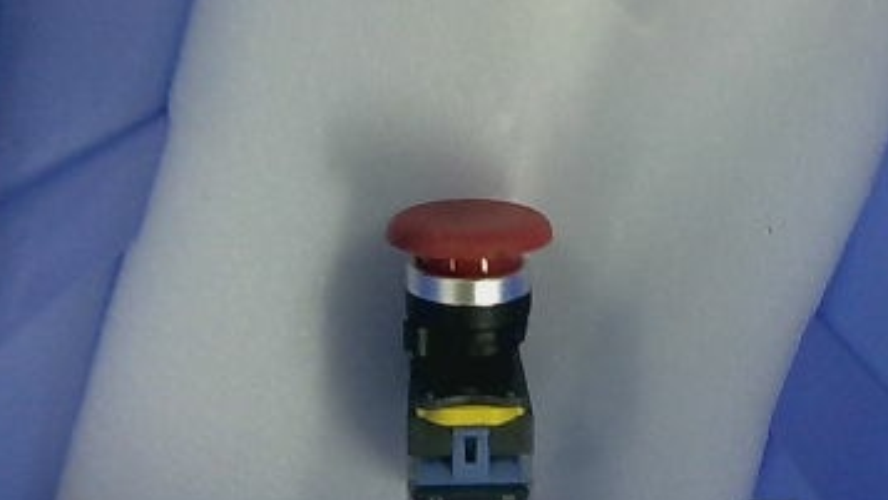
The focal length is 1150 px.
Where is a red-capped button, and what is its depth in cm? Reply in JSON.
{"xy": [456, 237], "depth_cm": 26.9}
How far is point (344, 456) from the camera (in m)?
0.313
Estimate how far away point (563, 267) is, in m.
0.308
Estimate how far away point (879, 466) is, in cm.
26.3
